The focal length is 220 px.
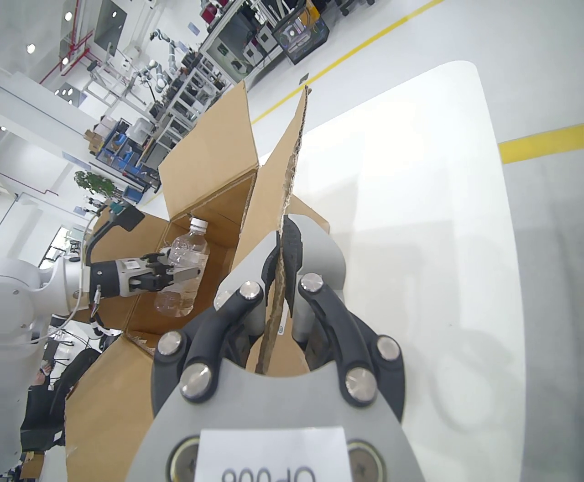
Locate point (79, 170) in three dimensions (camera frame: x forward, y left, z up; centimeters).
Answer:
(575.3, 572.4, 169.3)

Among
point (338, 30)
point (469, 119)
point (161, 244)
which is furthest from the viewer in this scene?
point (338, 30)

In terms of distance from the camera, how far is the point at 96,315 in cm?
34.5

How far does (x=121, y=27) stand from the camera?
5.28 metres

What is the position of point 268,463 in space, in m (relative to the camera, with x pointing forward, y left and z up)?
(0.043, 0.004, -0.049)

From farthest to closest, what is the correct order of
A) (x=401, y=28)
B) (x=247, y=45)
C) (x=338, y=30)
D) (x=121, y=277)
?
(x=247, y=45) → (x=338, y=30) → (x=401, y=28) → (x=121, y=277)

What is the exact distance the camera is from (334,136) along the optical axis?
1.481ft

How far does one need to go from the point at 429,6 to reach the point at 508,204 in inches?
80.24

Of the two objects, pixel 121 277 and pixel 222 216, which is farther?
pixel 222 216

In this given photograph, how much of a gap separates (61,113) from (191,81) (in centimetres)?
374.2

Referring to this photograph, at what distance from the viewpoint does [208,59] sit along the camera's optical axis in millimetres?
3093

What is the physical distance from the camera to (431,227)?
251 mm

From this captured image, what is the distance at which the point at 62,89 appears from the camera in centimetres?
560.7

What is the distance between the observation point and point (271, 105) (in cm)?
245.4

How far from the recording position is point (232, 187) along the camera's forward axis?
0.32m

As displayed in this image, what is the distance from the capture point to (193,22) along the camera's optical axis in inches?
188.56

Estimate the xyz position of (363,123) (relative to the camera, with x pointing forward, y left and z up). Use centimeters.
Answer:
(40.8, -14.6, 20.6)

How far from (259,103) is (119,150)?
4415mm

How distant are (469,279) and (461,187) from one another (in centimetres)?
10.9

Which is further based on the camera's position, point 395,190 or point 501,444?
point 395,190

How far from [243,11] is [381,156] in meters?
3.84

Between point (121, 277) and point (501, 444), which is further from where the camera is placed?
point (121, 277)

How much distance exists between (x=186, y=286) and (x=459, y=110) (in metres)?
0.50
